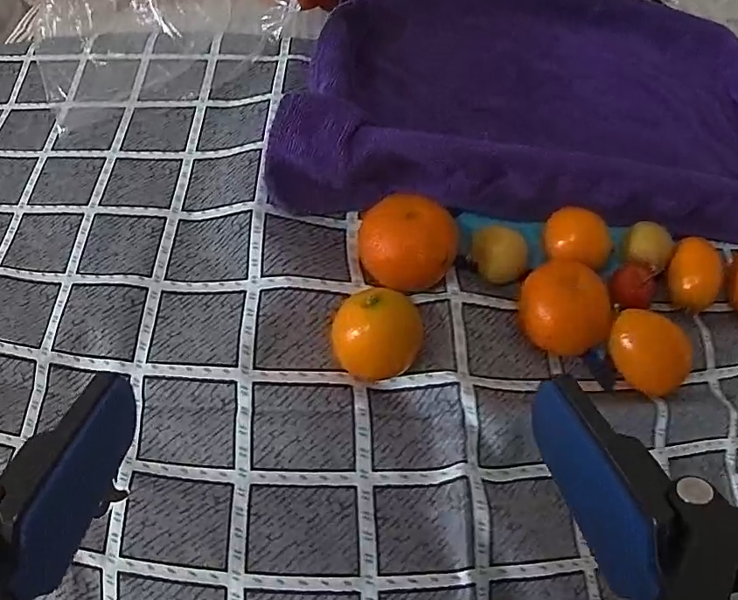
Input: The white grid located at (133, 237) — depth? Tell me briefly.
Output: It's roughly 22.5 cm from the lens.
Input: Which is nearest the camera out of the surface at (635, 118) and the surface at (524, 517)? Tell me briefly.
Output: The surface at (524, 517) is closer to the camera.
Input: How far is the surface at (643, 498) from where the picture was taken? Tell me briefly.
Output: That's 7.2 cm.
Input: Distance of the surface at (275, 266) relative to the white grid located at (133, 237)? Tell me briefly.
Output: They're about 6.9 cm apart.
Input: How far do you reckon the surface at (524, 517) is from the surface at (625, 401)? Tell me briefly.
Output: Best guess: 6.7 cm.
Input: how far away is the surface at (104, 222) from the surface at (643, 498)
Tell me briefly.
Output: Just about 23.6 cm.
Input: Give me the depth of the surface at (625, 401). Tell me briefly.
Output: Estimated at 20.3 cm.
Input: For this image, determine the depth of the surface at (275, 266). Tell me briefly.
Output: 21.8 cm from the camera.
